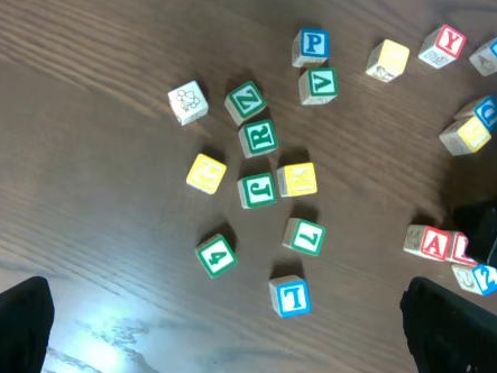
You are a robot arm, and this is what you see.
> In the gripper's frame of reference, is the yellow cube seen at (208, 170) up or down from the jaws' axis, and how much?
Down: 82 millimetres.
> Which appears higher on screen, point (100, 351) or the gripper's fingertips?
The gripper's fingertips.
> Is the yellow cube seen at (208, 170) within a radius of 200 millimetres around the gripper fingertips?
No.
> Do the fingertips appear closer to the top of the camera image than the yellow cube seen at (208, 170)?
No.
